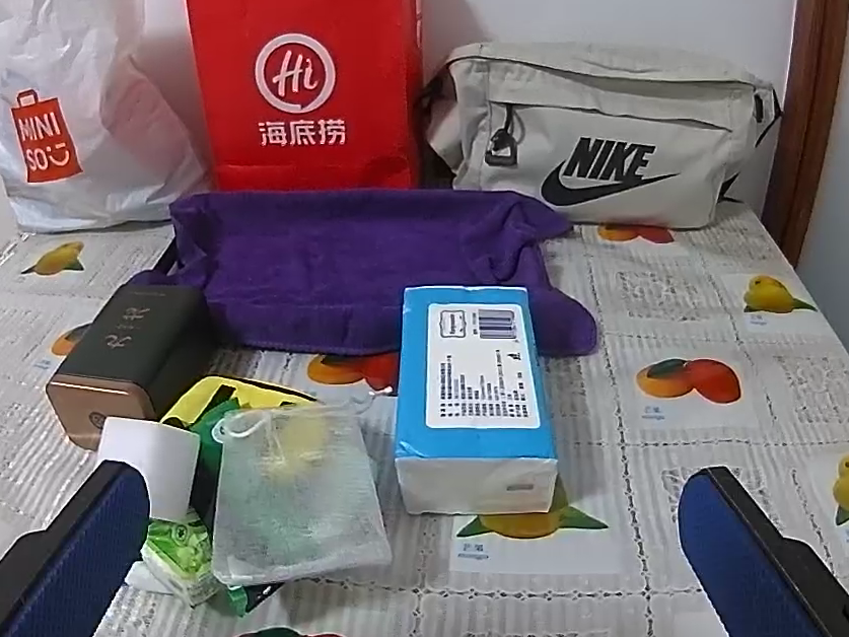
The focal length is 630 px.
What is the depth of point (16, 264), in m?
0.61
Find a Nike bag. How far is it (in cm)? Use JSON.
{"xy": [630, 136], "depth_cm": 59.7}
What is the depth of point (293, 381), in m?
0.46
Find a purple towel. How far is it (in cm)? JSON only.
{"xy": [308, 273], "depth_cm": 57.3}
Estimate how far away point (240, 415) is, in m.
0.34
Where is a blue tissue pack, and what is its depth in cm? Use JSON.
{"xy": [472, 411], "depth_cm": 35.0}
